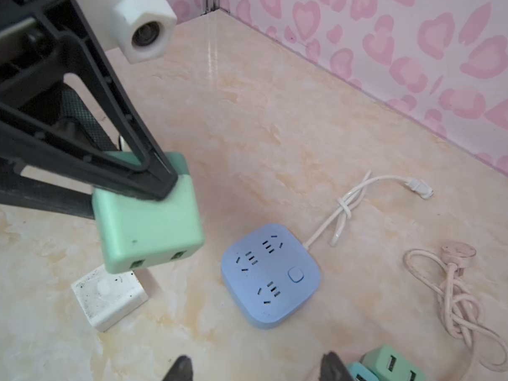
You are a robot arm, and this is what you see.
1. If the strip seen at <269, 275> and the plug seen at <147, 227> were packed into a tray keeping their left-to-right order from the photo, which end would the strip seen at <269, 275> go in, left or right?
right
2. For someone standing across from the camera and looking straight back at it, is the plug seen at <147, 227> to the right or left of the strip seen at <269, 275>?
right
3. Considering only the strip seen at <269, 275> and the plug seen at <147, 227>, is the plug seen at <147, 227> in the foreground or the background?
the foreground
